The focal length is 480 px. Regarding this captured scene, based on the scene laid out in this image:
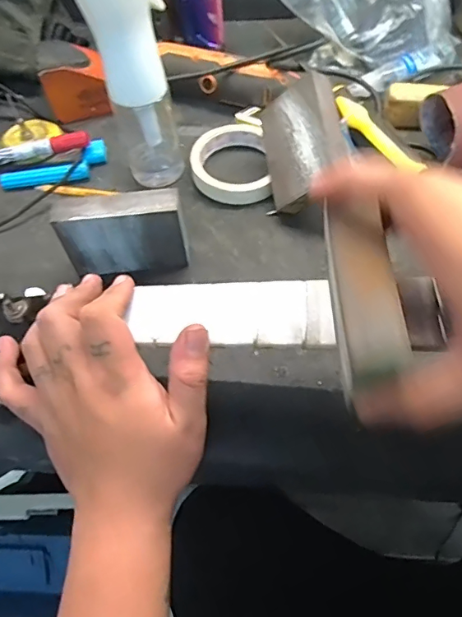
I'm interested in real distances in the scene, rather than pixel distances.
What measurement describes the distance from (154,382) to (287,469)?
12.6 cm

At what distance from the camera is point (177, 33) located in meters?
0.612

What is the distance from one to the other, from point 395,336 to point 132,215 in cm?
23.6

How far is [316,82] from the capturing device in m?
0.405

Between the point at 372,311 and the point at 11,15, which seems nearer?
the point at 372,311

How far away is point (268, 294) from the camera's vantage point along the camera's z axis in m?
0.309

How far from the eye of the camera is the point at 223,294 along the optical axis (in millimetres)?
317

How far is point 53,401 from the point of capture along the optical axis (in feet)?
0.993

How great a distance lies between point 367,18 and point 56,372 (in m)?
0.513

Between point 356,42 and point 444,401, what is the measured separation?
1.585ft

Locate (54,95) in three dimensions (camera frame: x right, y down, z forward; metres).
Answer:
(-0.194, -0.235, 0.525)

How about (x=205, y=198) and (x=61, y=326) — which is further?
(x=205, y=198)

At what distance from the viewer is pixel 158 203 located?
1.225 ft

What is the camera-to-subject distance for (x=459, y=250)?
0.204 meters

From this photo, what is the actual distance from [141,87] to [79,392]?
0.886 ft

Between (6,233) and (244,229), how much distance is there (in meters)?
0.235

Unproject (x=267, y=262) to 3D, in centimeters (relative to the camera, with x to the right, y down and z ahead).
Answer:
(3.2, -4.1, 42.2)

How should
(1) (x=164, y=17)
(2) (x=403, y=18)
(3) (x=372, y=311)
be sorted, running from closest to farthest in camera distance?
(3) (x=372, y=311) < (2) (x=403, y=18) < (1) (x=164, y=17)

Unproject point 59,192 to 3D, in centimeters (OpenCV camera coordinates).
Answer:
(-17.5, -11.8, 48.8)

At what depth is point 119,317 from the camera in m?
0.292

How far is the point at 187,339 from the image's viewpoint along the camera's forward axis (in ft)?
0.931

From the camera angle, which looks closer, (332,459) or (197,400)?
(197,400)

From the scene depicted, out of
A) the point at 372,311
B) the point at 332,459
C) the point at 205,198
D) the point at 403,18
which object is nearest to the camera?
the point at 372,311
